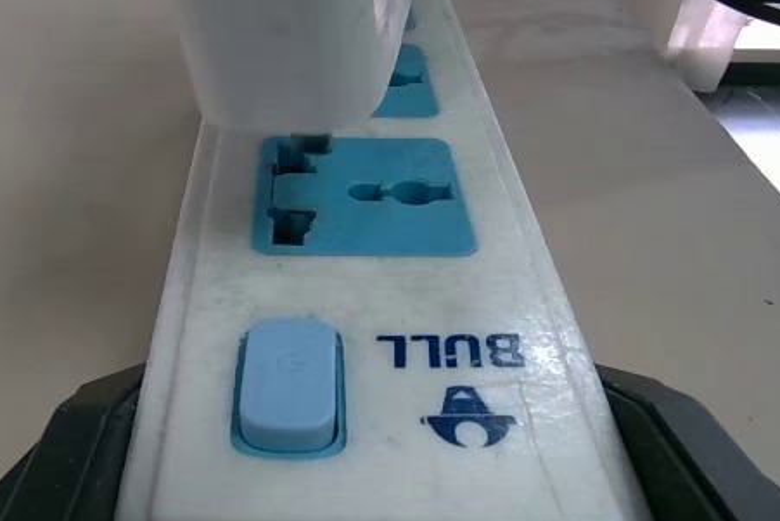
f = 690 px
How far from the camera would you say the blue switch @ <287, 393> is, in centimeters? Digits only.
7.8
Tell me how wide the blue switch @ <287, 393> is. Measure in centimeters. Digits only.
1.1
